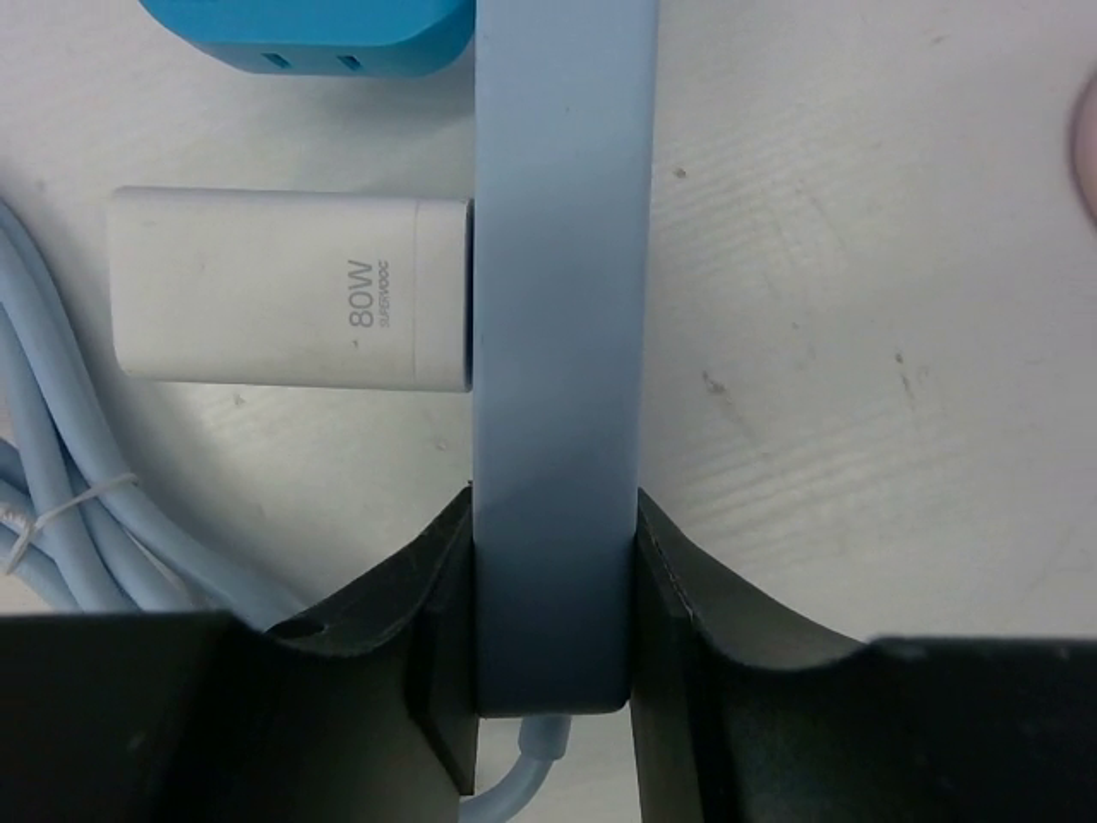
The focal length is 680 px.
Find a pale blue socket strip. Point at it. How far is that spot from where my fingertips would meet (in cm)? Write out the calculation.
Where the fingertips would meet: pixel (555, 503), depth: about 14.9 cm
Pale blue socket strip: pixel (557, 258), depth: about 10.3 cm
Forward = object depth - fingertip depth = 10.3 - 14.9 = -4.6 cm
Right of the fingertips: about 0.1 cm
Down from the fingertips: about -4.3 cm
Distance = sqrt(forward^2 + right^2 + down^2) = sqrt((-4.6)^2 + 0.1^2 + (-4.3)^2) = 6.3 cm
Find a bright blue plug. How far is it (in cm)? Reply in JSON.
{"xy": [311, 35], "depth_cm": 10.8}
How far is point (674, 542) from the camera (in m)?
0.107
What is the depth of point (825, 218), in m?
0.146
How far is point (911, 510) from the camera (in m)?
0.157
